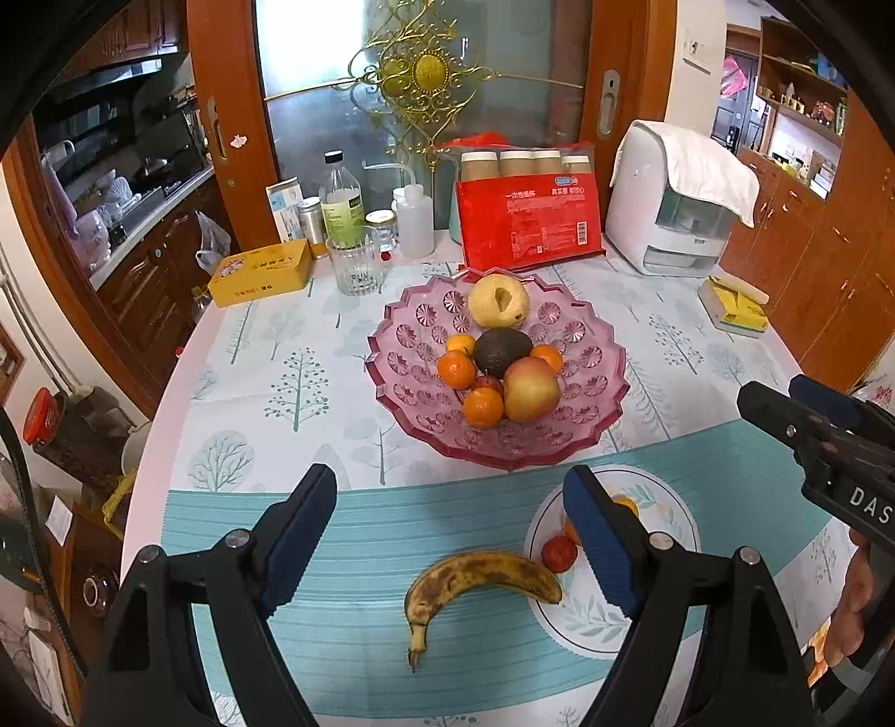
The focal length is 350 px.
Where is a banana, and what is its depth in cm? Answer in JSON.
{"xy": [448, 579], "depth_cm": 24.5}
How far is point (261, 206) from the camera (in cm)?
55.8
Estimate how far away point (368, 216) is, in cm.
57.1
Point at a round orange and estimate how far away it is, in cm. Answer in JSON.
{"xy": [458, 372], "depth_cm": 36.8}
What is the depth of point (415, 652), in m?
0.22
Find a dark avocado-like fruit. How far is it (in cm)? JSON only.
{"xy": [498, 347], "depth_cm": 37.1}
